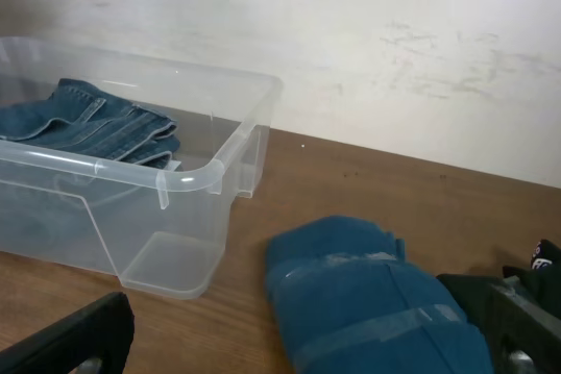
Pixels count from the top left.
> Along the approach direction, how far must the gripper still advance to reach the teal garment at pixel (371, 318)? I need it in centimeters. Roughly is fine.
That'd be 10 centimeters.
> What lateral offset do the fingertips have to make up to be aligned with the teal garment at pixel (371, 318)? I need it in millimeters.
Close to 52 millimeters to the right.
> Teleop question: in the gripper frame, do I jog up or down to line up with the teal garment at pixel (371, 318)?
Move the gripper down.
